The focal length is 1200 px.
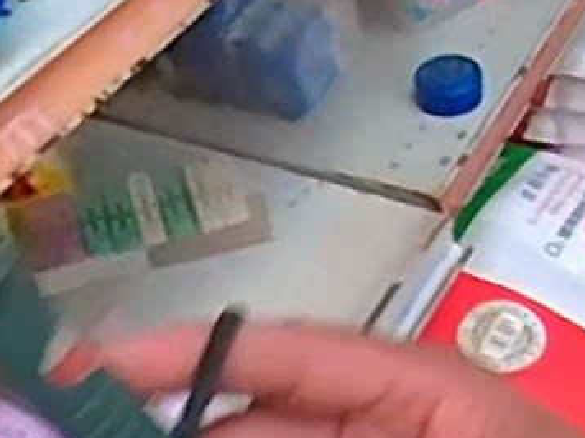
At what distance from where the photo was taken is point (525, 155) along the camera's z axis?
49.08 inches

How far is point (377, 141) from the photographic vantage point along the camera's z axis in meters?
0.894

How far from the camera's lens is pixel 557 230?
3.756 ft

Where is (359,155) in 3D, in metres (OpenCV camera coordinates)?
(0.050, -0.048, 0.897)

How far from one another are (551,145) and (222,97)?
1.459ft

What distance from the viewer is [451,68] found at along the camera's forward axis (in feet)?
2.998

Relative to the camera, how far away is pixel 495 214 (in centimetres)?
113.4

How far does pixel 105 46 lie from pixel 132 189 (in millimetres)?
349

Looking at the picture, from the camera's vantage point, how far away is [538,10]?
3.352 ft

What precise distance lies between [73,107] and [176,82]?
447 millimetres

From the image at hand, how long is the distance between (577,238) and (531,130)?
0.163 m

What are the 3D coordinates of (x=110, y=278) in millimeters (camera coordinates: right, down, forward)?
(-118, 39, 838)

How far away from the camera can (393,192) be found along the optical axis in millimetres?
857

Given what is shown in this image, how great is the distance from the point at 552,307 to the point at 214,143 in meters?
0.359

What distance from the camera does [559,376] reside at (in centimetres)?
103.3

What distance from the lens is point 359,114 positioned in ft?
2.983

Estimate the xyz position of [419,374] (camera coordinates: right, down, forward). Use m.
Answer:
(0.031, 0.038, 0.293)

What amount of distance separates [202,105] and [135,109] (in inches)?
2.08
